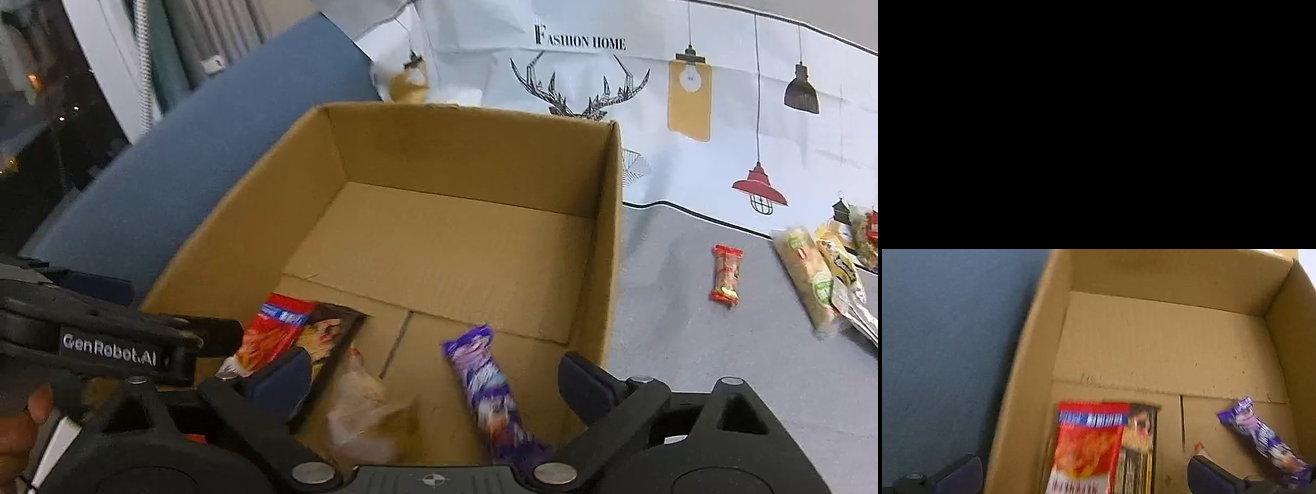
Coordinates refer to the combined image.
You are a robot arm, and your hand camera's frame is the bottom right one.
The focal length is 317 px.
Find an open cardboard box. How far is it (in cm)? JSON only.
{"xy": [1312, 335], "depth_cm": 26.9}
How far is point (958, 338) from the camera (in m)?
0.21
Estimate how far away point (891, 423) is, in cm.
16.2
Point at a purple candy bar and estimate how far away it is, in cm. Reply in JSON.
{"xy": [1262, 442], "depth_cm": 26.1}
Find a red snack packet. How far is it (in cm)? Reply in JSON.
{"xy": [1081, 474], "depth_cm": 24.9}
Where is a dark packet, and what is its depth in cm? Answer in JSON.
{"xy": [1138, 463], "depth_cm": 25.7}
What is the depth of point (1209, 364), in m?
0.34
